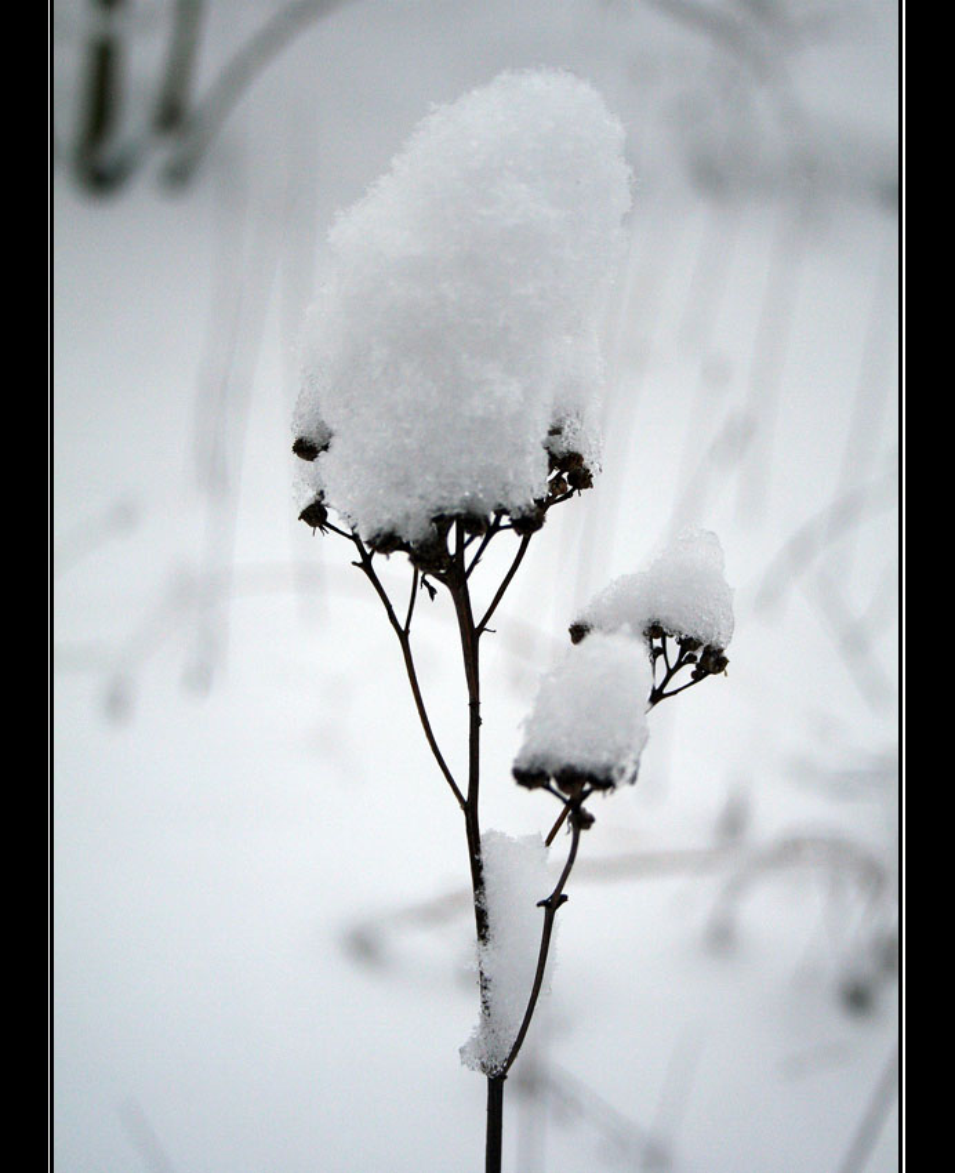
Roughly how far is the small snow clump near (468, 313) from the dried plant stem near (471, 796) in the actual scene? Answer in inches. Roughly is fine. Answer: ~4 in
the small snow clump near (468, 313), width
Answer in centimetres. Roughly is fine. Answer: ~5 cm
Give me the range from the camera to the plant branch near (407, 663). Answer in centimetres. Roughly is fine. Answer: ~18 cm
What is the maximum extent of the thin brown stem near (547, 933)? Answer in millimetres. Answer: ~58 mm
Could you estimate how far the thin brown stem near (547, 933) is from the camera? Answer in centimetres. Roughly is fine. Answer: ~18 cm
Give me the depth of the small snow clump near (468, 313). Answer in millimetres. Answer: ~174 mm
